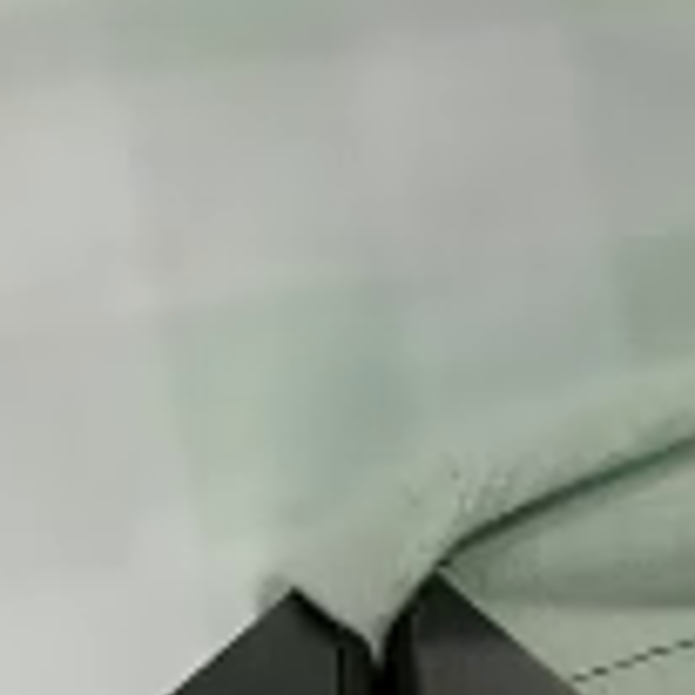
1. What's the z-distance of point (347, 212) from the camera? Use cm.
26.7 cm
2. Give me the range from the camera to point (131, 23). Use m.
0.264 m
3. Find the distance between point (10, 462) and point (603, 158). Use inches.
4.4 in
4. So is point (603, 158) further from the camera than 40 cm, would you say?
No
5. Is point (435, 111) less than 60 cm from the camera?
Yes
